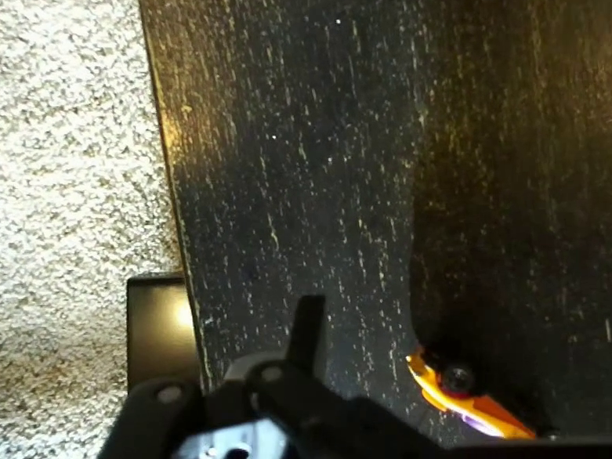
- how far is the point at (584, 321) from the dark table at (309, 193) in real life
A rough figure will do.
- 13 cm
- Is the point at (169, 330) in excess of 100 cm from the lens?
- nope
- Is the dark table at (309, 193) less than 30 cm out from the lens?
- yep
